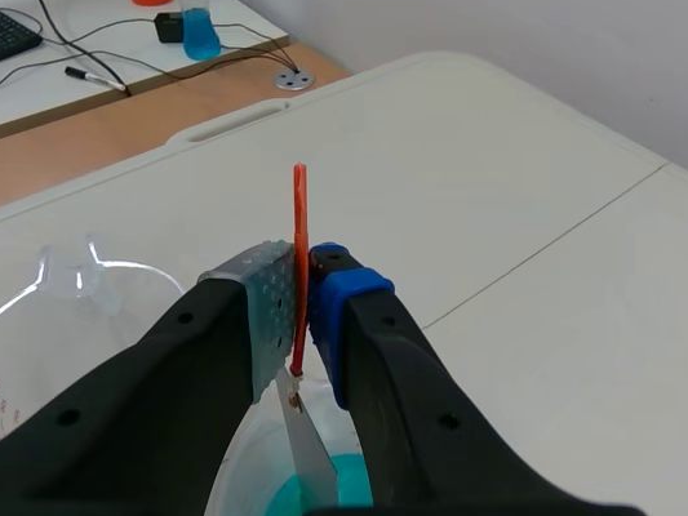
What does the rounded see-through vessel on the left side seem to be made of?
It seems to be made of clear glass or plastic.
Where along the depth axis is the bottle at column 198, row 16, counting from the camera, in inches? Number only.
35.4
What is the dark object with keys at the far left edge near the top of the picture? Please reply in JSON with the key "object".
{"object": "keyboard"}
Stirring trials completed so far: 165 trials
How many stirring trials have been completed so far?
So far, 165 trials have been completed.
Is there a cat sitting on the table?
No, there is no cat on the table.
